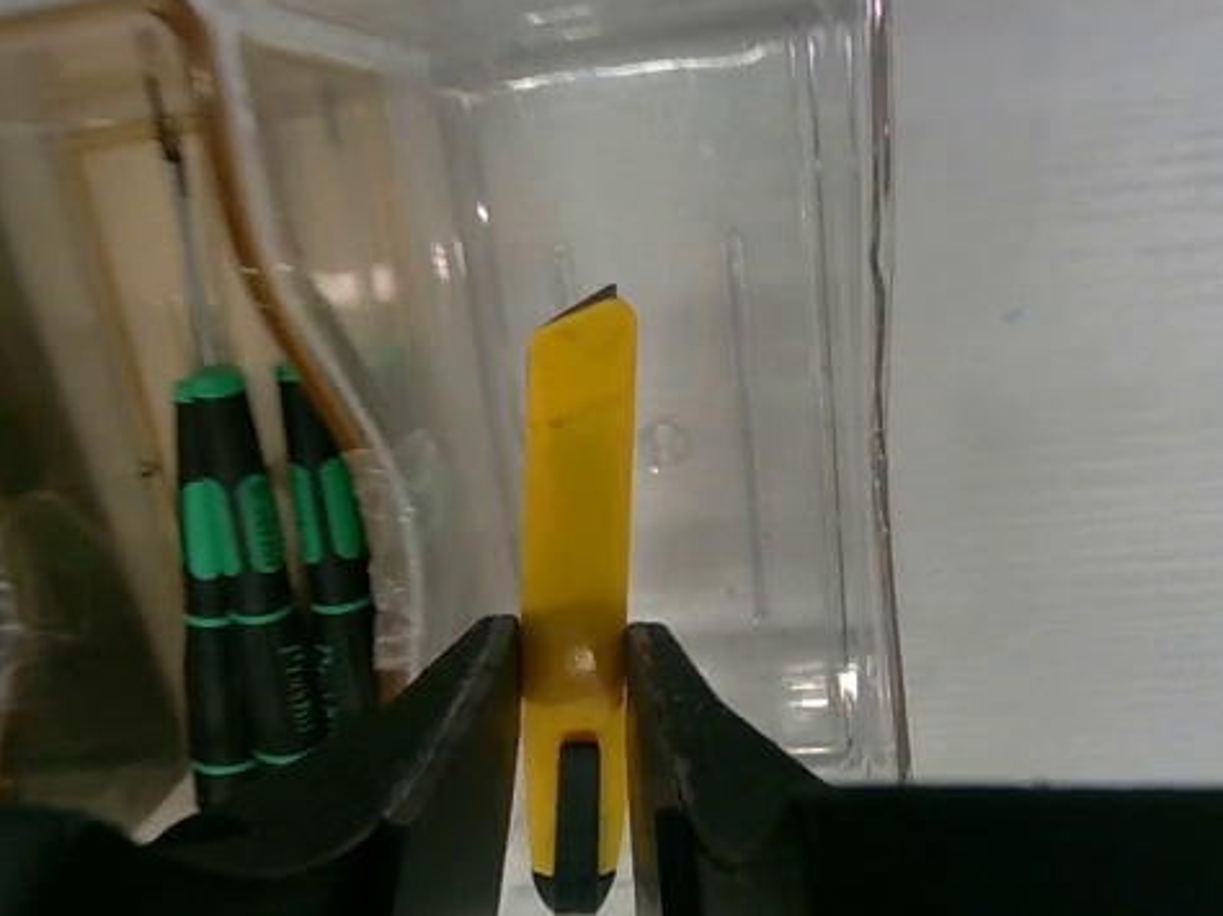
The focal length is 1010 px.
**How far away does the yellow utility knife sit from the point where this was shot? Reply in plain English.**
The camera is separated from the yellow utility knife by 141 mm.

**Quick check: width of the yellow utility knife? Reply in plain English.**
The true width of the yellow utility knife is 15 mm.

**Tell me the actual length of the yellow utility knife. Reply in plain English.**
Measured end to end, the yellow utility knife is approximately 83 mm.

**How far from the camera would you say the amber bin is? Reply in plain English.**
Looking through the camera, the amber bin is about 192 mm away.

